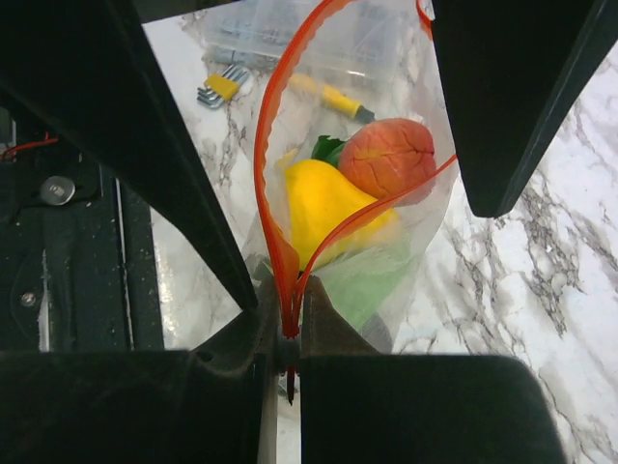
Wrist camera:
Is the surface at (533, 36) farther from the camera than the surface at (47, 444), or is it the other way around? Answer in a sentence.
The surface at (533, 36) is deeper.

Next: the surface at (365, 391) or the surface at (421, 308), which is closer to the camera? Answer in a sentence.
The nearer one is the surface at (365, 391).

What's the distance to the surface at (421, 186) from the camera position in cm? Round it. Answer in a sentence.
Its depth is about 24 centimetres.

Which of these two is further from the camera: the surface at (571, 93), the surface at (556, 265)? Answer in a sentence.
It's the surface at (556, 265).

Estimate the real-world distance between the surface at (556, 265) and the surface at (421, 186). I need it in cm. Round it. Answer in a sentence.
That's roughly 25 centimetres.

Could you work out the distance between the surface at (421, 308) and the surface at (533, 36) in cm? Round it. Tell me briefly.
About 31 centimetres, straight-line.

